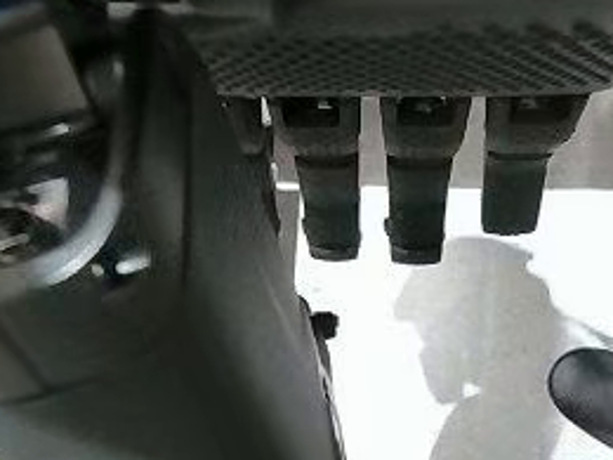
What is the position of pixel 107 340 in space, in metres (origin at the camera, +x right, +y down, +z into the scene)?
(-0.015, 0.008, 0.053)

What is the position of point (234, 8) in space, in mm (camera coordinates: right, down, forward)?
(-6, -18, 66)

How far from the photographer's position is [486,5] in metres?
0.064

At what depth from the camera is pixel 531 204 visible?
171mm

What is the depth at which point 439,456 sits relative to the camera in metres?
0.684

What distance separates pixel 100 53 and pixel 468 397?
0.664m

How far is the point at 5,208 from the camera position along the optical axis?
0.182ft

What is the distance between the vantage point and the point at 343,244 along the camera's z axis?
0.181 meters

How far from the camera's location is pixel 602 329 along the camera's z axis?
62.1 cm

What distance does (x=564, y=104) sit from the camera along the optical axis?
0.428ft

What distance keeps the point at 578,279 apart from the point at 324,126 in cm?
55.5

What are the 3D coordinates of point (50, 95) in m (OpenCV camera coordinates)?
(-0.018, -0.009, 0.056)

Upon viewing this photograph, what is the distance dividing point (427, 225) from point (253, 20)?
11.9 cm

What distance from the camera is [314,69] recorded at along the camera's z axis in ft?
0.279

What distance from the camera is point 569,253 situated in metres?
0.643

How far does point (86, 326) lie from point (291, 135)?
9.5 centimetres
